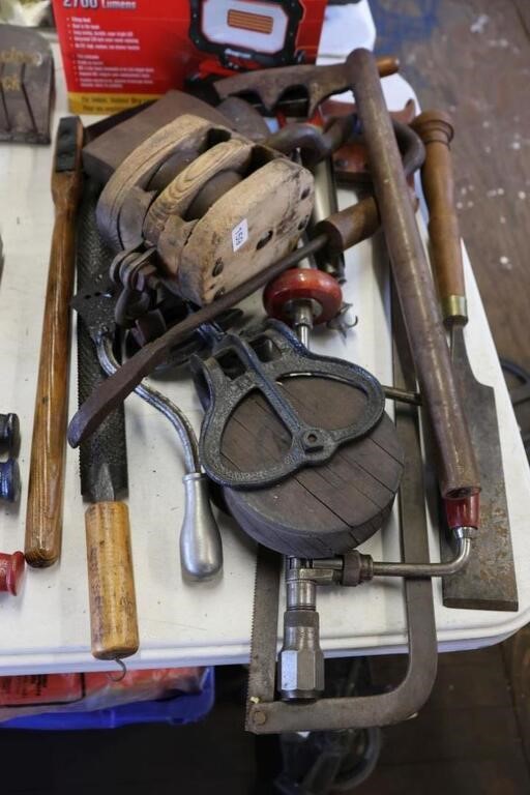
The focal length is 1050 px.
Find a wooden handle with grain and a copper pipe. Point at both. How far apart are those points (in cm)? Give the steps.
Wooden handle with grain: pixel (52, 380), depth ~ 89.7 cm
Copper pipe: pixel (415, 285), depth ~ 92.3 cm
Difference across the image ~ 32.4 cm
Depth difference = 92.3 - 89.7 = 2.6 cm
Distance = sqrt(difference across the image**2 + depth difference**2) = sqrt(32.4**2 + 2.6**2) = 32.5 cm
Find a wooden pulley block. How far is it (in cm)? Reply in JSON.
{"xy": [207, 206], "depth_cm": 88.1}
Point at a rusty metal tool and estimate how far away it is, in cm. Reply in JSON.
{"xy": [478, 396], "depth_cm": 94.0}
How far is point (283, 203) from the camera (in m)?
0.90
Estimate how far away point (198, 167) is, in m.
0.88
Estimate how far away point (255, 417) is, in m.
0.85
